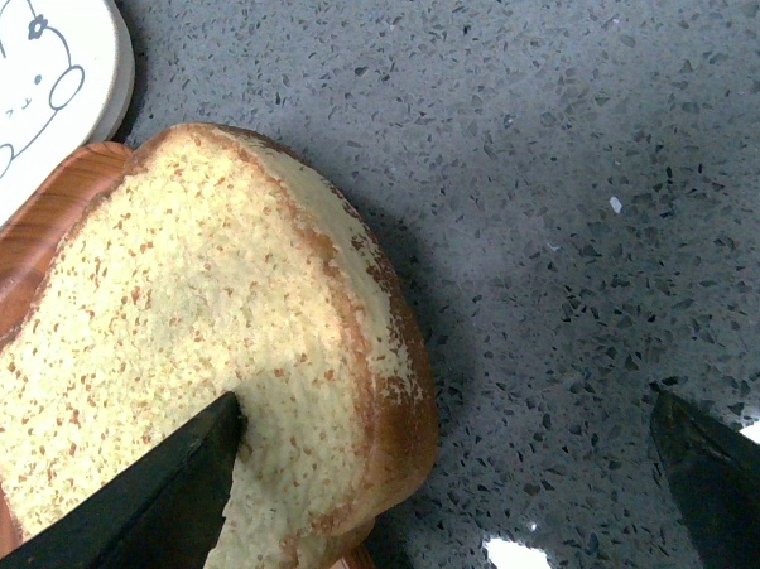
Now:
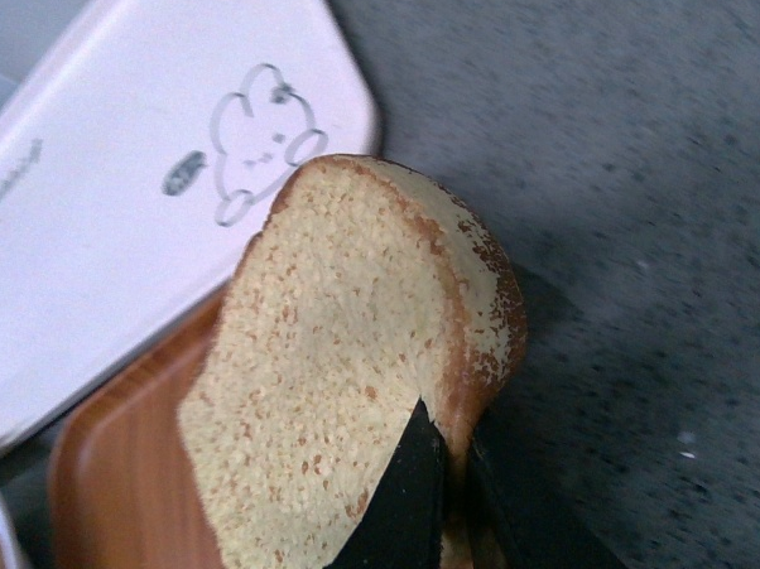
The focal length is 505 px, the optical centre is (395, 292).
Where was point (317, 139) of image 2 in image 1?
[80, 77]
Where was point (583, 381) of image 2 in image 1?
hidden
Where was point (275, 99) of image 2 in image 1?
[30, 34]
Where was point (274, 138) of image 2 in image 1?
[31, 79]
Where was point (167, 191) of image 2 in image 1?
out of view
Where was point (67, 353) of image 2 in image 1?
out of view
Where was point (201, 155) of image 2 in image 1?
out of view
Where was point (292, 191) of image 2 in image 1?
moved
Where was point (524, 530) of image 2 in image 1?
on the gripper
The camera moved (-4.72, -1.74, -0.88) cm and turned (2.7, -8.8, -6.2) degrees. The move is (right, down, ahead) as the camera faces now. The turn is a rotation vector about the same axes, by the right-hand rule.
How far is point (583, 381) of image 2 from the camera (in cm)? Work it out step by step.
Same point in image 1: hidden, so can't triangulate
Depth by eye ~ 14.3 cm
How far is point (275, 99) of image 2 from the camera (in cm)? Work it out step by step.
Same point in image 1: (30, 34)
Lens distortion: small
Corrected for the turn = (30, 34) rotated by (-2.7, 8.8, 6.2) degrees = (168, 54)
Shift in x = 168 - 275 = -107 px
Pixels from centre = 168 - 395 = -227 px
Depth = (focal length * move right - pixels from centre * move ahead) / shift = (505 * (-4.72) - (-227) * (-0.88)) / (-107) = (-2383.6 - 199.76) / (-107) = -2583.36 / (-107) = 24.1 cm
